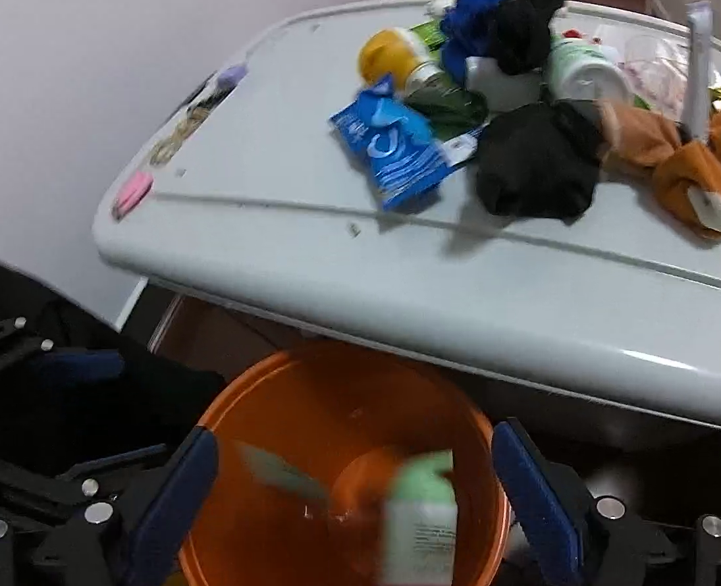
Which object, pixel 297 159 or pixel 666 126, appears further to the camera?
pixel 297 159

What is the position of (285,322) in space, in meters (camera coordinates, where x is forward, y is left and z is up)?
(0.233, 0.044, -0.017)

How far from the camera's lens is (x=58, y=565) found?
0.046m

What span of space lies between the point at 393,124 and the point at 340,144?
6.5 cm

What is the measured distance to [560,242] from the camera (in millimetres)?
191

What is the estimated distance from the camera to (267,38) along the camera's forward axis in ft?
1.561

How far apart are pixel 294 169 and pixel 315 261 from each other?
0.093m

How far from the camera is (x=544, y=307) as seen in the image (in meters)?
0.175

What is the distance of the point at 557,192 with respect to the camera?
17.9cm

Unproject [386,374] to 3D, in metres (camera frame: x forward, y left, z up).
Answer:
(0.291, -0.019, -0.060)

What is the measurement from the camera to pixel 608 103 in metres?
0.177

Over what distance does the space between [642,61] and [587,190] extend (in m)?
0.235

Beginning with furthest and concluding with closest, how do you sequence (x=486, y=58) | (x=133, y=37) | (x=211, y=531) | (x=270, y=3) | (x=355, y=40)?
(x=270, y=3), (x=133, y=37), (x=355, y=40), (x=211, y=531), (x=486, y=58)

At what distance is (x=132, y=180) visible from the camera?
34.5cm

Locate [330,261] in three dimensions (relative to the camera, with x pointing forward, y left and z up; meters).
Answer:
(0.226, 0.017, 0.018)

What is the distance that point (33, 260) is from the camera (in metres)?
0.490

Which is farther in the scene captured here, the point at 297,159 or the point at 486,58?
the point at 297,159

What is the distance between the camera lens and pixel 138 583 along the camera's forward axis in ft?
0.183

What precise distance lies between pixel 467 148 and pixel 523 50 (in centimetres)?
7.7

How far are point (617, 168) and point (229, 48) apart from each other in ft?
2.726

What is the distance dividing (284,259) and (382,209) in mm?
65

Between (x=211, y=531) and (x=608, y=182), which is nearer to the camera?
(x=608, y=182)

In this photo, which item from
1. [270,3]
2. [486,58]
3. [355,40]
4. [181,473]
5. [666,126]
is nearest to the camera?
[181,473]
